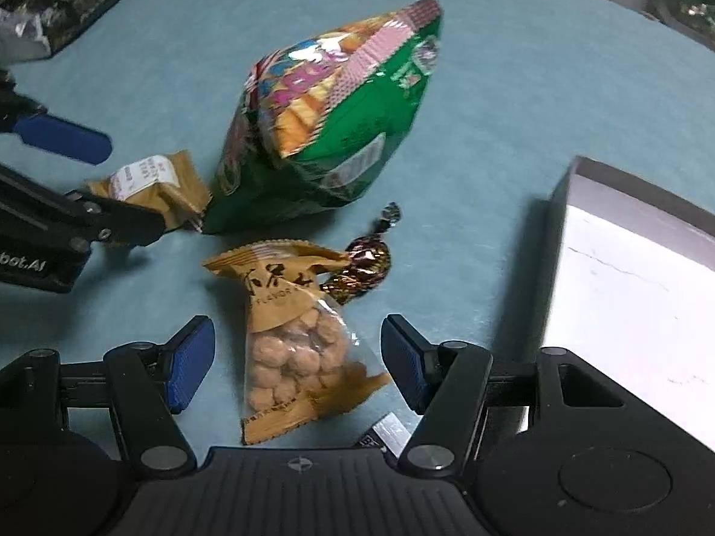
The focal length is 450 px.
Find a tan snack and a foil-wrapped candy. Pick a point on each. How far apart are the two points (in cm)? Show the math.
Tan snack: pixel (151, 184), depth ≈ 21.8 cm
Foil-wrapped candy: pixel (366, 262), depth ≈ 20.5 cm
Difference in the image plane ≈ 11.2 cm
Depth difference = 21.8 - 20.5 = 1.3 cm
Straight-line distance = √(difference in the image plane² + depth difference²) = √(11.2² + 1.3²) = 11.3 cm
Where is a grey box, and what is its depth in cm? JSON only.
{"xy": [652, 202], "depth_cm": 20.4}
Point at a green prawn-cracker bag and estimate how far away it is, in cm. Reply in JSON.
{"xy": [326, 123], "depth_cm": 15.5}
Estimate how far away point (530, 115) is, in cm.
29.0
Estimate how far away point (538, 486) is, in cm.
4.4
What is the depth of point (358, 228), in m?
0.236
